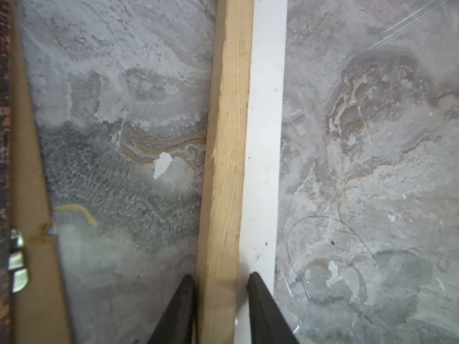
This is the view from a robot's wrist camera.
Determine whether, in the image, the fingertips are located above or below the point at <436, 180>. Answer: below
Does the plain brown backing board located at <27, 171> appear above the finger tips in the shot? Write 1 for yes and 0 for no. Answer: 1
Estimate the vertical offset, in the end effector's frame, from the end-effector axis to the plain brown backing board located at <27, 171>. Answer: 2.0 inches up
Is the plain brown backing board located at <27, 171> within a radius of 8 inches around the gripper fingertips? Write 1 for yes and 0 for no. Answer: 1
